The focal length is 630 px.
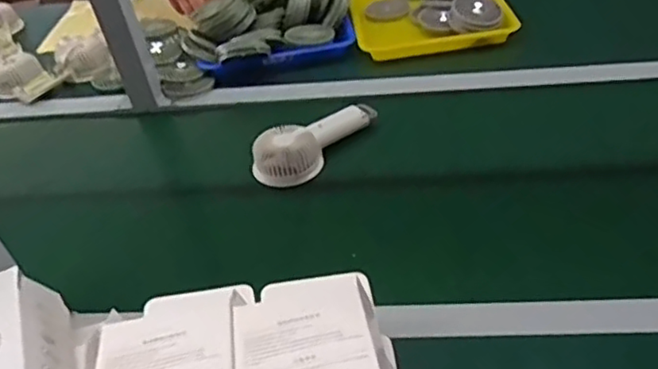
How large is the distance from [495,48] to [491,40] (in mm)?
14

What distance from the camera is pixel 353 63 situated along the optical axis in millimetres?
1010

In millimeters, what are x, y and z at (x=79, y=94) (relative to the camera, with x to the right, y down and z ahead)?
(-383, -134, 1027)

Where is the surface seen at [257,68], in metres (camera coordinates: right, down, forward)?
(-0.107, -0.174, 1.010)

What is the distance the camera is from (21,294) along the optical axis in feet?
1.655

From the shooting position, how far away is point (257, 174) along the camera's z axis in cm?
81.3

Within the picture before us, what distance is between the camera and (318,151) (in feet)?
2.704

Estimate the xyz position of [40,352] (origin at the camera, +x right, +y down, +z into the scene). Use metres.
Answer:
(-0.208, 0.123, 0.456)

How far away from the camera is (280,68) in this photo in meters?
1.011

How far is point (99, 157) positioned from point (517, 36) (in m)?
0.682

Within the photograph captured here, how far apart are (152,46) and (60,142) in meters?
0.206

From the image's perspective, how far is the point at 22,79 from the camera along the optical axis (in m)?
1.046

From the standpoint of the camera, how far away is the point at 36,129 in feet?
3.293

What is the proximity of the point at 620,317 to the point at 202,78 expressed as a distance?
0.697m

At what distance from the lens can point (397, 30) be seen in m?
1.067

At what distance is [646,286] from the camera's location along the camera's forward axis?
2.678 feet

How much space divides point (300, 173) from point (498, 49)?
40.4cm
